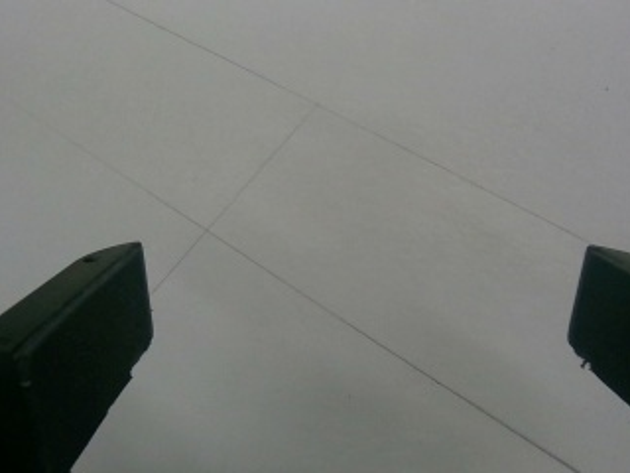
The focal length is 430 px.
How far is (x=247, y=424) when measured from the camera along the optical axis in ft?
0.55

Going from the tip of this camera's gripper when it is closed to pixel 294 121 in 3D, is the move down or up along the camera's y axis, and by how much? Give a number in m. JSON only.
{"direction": "up", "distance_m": 0.069}

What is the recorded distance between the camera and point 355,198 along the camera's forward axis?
0.21 m

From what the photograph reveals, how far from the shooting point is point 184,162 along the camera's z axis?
0.728ft

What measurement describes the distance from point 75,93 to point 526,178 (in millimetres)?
251

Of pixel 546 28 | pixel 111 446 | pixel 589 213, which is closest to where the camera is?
pixel 111 446

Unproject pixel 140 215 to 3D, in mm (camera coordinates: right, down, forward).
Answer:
(-85, -10, 209)

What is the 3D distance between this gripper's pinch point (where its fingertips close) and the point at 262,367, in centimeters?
8.6

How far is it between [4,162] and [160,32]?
118 millimetres

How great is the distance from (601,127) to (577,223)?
63 mm

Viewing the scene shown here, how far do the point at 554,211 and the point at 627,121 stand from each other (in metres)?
0.07

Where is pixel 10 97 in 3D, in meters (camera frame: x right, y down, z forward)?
(-0.176, -0.080, 0.246)

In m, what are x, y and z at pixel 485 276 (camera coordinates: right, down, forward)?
(0.076, 0.018, 0.189)

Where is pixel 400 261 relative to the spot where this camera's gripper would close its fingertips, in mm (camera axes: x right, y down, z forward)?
(29, 5, 82)

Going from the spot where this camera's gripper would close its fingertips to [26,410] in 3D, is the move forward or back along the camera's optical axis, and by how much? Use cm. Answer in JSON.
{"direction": "back", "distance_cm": 5.6}

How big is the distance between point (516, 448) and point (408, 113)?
0.16 metres

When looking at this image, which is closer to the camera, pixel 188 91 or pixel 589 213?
pixel 589 213

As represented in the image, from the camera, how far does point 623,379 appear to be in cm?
8.1

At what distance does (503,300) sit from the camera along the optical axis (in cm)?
18.4

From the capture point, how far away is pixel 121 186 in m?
0.22

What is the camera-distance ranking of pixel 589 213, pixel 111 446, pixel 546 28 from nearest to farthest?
pixel 111 446 < pixel 589 213 < pixel 546 28

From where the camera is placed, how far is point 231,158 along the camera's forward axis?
0.728ft

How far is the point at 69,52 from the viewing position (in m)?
0.26

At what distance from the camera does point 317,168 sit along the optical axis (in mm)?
217

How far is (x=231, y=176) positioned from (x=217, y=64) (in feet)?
0.26

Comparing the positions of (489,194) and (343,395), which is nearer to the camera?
(343,395)

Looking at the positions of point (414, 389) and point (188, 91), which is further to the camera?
point (188, 91)
